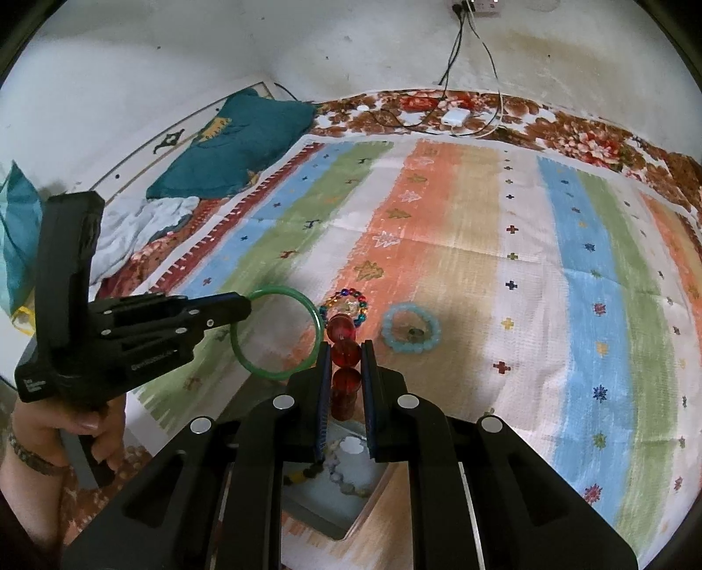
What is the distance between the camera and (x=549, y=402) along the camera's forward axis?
0.646ft

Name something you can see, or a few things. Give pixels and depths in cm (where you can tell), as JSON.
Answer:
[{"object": "red bead bracelet", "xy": [342, 351]}, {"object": "open box", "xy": [338, 478], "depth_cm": 20.2}]

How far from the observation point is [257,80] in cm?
92.9

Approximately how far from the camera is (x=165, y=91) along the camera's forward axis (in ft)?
2.066

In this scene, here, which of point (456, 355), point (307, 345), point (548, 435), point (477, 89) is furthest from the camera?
point (477, 89)

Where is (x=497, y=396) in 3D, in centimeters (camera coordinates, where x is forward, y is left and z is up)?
(22.1, -14.5, -10.7)

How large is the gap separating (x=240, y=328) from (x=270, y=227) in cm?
23.0

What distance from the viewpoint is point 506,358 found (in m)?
0.246

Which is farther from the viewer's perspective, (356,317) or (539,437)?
(356,317)

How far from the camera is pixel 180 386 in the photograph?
29.0cm

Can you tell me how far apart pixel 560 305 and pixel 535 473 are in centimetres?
31.1

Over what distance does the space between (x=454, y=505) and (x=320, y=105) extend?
4.027 feet

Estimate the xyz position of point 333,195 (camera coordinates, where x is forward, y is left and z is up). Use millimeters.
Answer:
(526, 34, 187)

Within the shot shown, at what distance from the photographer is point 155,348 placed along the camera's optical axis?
110mm

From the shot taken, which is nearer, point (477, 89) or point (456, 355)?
point (456, 355)

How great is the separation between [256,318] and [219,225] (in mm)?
327

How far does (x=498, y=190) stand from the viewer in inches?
17.24

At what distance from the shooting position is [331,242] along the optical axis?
1.403 feet
